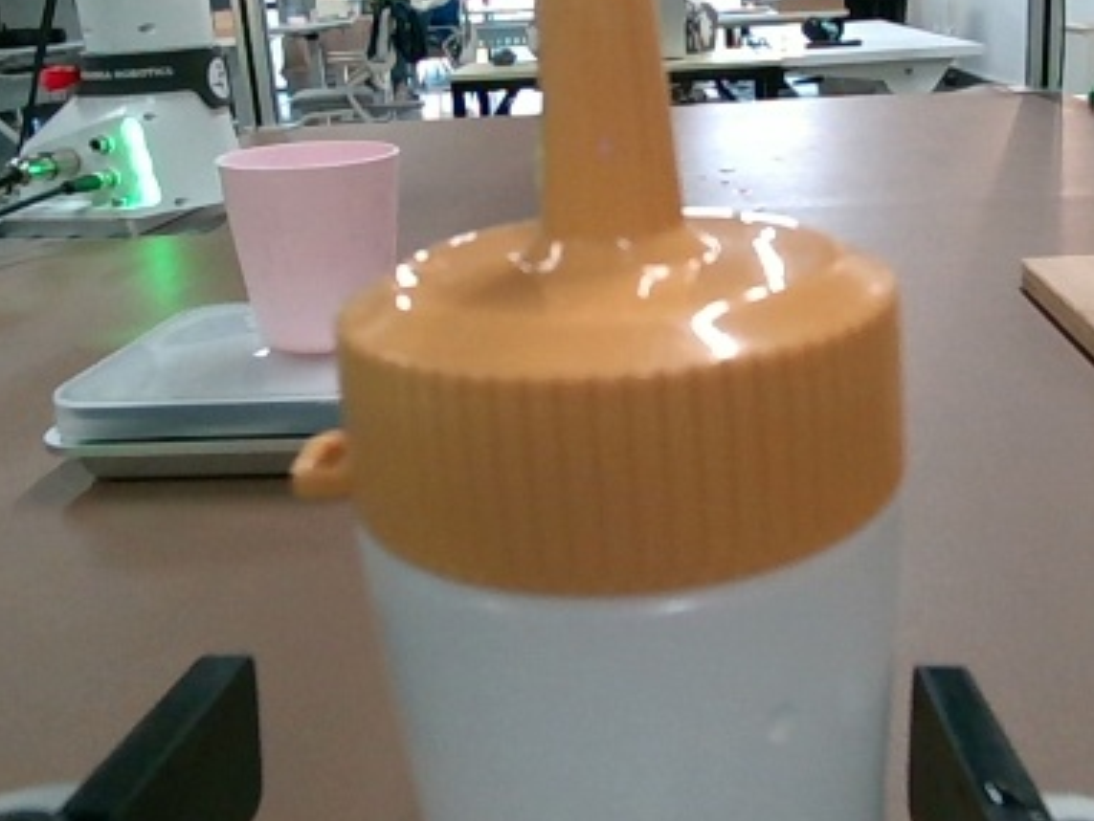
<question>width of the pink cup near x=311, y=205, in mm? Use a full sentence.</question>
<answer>The breadth of the pink cup near x=311, y=205 is about 64 millimetres.</answer>
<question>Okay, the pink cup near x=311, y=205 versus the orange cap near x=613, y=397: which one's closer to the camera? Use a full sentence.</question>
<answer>Of the pink cup near x=311, y=205 and the orange cap near x=613, y=397, the lower depth value goes to the orange cap.</answer>
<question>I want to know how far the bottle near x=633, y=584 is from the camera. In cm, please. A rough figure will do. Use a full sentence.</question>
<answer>The camera is separated from the bottle near x=633, y=584 by 8 centimetres.</answer>
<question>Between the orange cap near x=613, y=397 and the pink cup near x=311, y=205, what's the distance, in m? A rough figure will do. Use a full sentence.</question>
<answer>The distance of the orange cap near x=613, y=397 from the pink cup near x=311, y=205 is about 0.40 metres.</answer>
